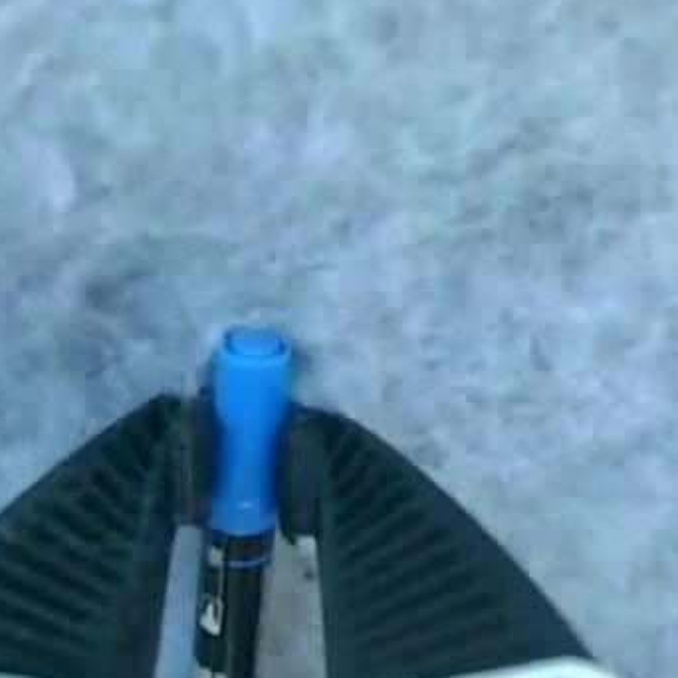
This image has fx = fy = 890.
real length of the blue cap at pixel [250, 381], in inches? 1.1
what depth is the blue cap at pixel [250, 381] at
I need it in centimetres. 11.4
